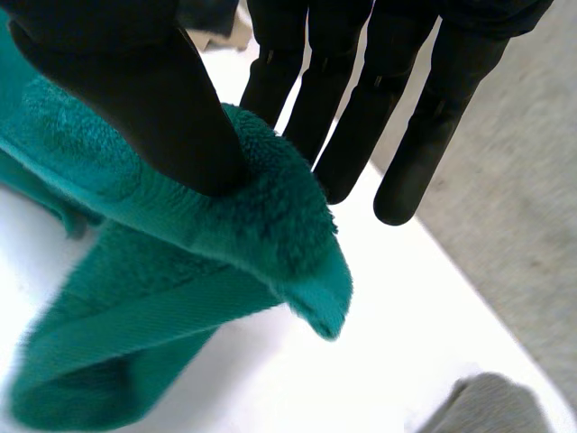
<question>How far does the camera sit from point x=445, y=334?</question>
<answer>roughly 18.9 inches</answer>
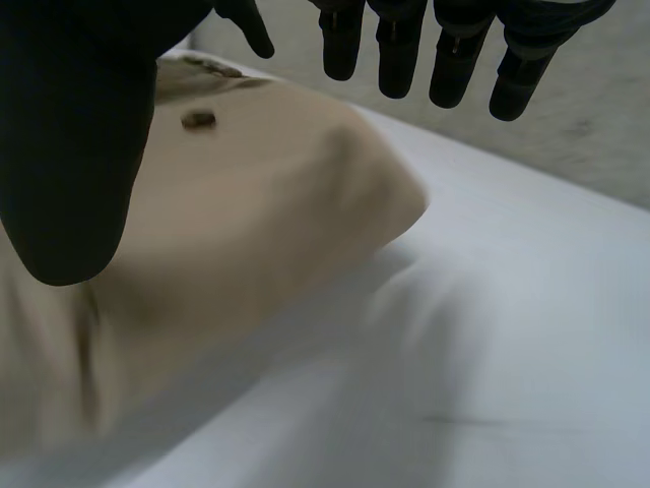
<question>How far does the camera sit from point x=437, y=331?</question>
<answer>roughly 8.6 inches</answer>
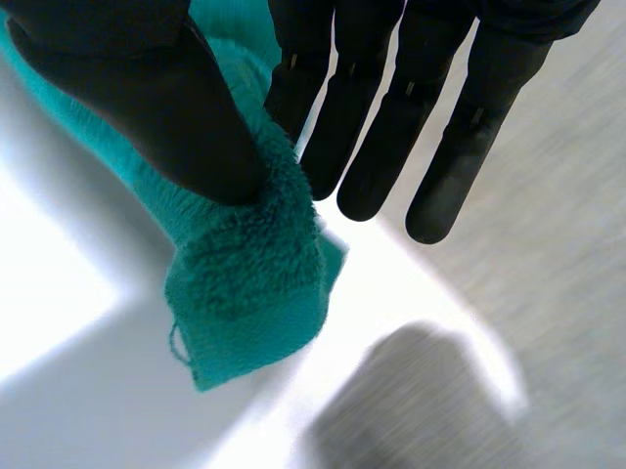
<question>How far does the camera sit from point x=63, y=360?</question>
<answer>roughly 6.7 inches</answer>
